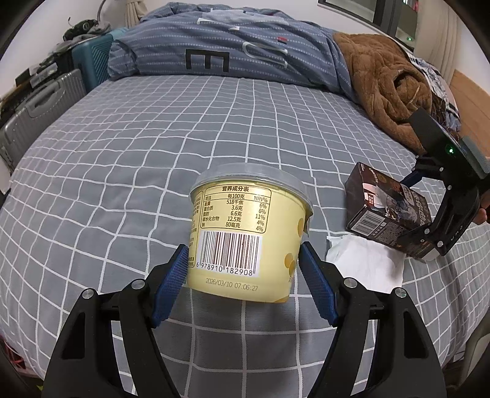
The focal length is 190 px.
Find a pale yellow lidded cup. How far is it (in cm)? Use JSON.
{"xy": [245, 233], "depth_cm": 8.7}
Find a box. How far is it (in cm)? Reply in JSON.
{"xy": [383, 214], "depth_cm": 16.7}
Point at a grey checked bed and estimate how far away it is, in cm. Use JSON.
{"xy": [153, 153], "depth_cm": 25.4}
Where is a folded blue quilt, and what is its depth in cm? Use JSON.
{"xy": [233, 46], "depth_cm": 46.8}
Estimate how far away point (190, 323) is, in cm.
12.9
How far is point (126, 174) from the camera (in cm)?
22.4
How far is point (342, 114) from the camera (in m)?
0.469
